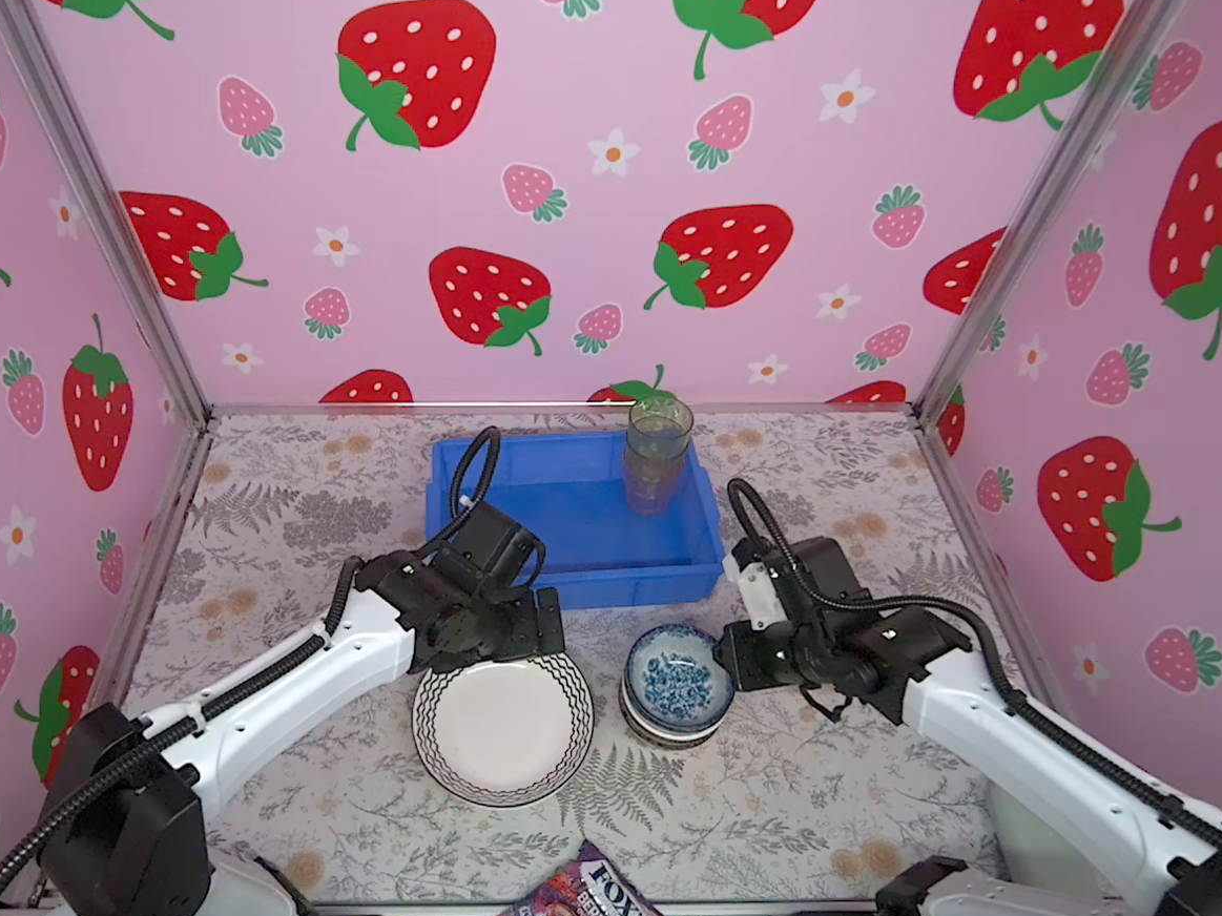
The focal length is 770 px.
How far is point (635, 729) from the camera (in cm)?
83.6
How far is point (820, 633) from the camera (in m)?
0.67
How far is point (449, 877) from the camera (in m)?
0.81
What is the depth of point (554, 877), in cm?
78.9
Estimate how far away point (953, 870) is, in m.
0.67
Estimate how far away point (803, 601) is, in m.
0.66
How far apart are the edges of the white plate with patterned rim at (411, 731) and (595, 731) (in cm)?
20.8
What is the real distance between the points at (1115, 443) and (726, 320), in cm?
50.4
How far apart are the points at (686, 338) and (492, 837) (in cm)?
75.5
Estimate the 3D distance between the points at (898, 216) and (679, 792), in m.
0.79
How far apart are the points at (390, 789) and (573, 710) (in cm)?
22.5
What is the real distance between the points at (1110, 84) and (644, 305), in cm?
58.3
